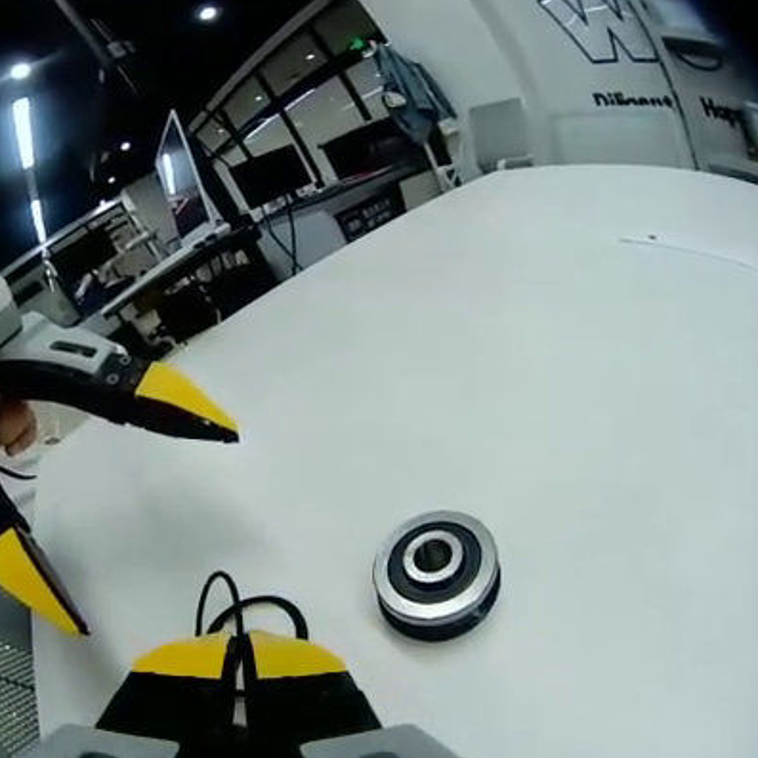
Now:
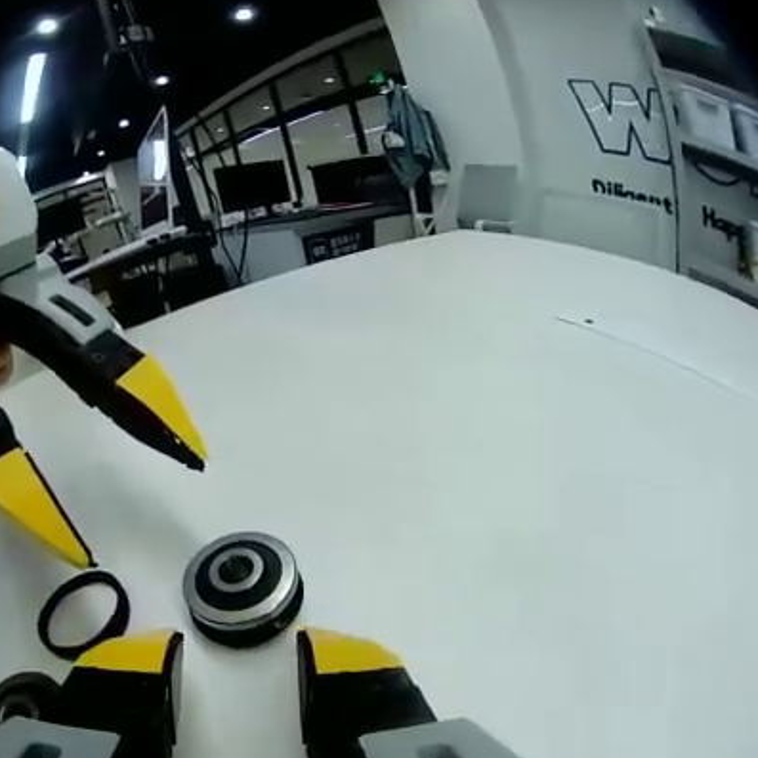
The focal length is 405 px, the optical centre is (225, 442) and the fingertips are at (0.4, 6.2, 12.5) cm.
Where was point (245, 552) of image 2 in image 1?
[441, 536]
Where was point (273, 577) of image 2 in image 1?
[474, 563]
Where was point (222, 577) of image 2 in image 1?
[419, 566]
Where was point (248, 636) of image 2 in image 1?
[446, 630]
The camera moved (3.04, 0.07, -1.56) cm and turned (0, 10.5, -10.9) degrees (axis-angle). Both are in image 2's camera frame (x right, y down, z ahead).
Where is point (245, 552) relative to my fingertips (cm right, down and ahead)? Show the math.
Same point in image 1: (441, 536)
Lens distortion: too large to triangulate
Estimated depth ~ 14.2 cm
Right of the camera = (x - centre x) * depth / focal length = (245 - 225) * 14.2 / 405 = 0.7 cm
Down from the camera = (y - centre y) * depth / focal length = (552 - 442) * 14.2 / 405 = 3.9 cm
From the fingertips = (right, down, depth) - fingertips = (0.7, 3.9, 14.2) - (0.4, 6.2, 12.5) = (0.3, -2.3, 1.7) cm
Would closing now pinch that exact spot? no
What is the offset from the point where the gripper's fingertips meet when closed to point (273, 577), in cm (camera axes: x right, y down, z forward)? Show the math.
Same point in image 1: (474, 563)
Lens distortion: too large to triangulate
Estimated depth ~ 13.2 cm
Right of the camera ~ 1.6 cm
Down from the camera ~ 4.6 cm
From the fingertips = (right, down, depth) - fingertips = (1.6, 4.6, 13.2) - (0.4, 6.2, 12.5) = (1.2, -1.6, 0.7) cm
Would closing now pinch that exact spot? maybe
